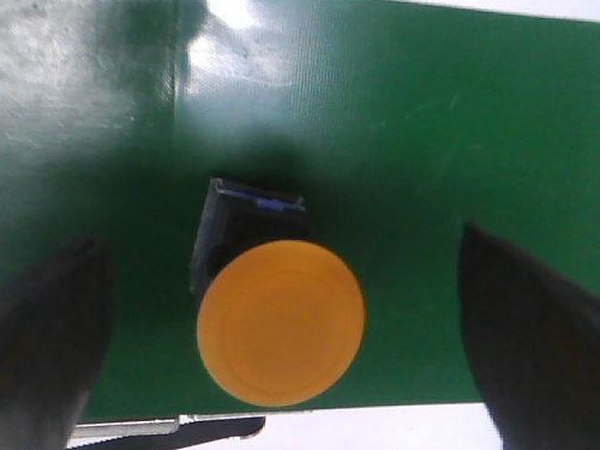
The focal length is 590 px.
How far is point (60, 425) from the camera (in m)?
0.089
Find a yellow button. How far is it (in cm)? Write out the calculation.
Location: (281, 316)
Edges: (219, 385), (342, 262)
Span in the image = √((342 − 219)² + (385 − 262)²) = 174 px
Physical span ≈ 3.8 cm
Depth = focal length × physical span / span in the image = 590 × 3.8 / 174 = 12.9 cm
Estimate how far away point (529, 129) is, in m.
0.223
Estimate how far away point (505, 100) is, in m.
0.219
